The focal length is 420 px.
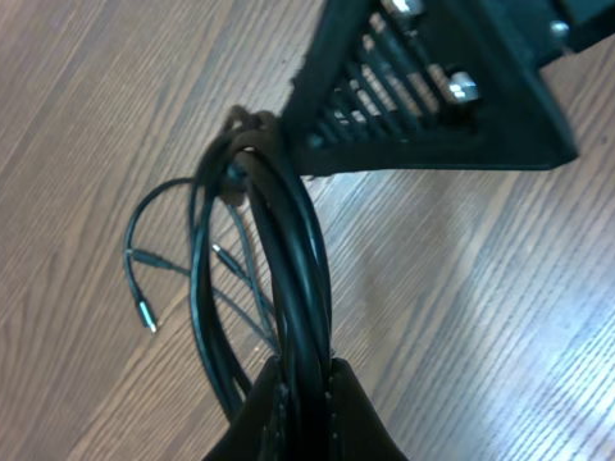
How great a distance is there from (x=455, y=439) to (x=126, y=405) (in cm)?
28.2

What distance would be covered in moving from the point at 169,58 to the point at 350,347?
29.6 centimetres

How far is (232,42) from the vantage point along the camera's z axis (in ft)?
1.18

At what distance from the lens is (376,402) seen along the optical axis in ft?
1.10

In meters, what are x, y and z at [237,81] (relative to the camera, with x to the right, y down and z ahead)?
(-0.060, -0.128, 0.359)

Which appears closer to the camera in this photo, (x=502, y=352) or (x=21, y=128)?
(x=502, y=352)

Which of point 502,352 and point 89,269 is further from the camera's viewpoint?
point 89,269

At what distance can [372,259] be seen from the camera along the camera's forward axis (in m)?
0.34

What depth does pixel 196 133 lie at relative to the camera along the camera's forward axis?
1.197ft

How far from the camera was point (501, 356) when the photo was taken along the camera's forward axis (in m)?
0.32

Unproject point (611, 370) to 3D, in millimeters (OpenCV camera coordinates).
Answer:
(229, 105, 306)

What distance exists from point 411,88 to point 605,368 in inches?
12.68

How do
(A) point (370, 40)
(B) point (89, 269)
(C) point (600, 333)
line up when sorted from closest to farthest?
(A) point (370, 40), (C) point (600, 333), (B) point (89, 269)

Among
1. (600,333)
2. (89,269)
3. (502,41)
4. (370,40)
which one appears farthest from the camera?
(89,269)

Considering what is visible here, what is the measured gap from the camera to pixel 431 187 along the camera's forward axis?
330mm

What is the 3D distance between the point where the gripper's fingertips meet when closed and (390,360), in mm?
257

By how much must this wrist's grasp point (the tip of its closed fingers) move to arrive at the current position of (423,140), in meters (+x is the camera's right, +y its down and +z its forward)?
(0.027, -0.056, 0.005)

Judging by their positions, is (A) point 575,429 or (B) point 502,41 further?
(A) point 575,429

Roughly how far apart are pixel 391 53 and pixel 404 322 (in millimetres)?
271

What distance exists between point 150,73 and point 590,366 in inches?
17.11

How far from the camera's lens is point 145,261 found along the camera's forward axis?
0.37 metres

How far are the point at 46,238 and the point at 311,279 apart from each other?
38.6cm

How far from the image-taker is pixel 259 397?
7.2 cm

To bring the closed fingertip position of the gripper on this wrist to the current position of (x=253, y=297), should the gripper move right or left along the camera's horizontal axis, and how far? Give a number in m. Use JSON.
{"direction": "left", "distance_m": 0.047}

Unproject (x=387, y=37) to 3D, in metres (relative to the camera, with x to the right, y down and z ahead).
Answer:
(0.018, -0.042, 0.091)

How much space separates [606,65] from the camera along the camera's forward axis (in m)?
0.31

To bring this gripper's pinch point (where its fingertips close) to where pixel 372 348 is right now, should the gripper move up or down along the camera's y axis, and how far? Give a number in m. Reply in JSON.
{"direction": "down", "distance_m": 0.062}
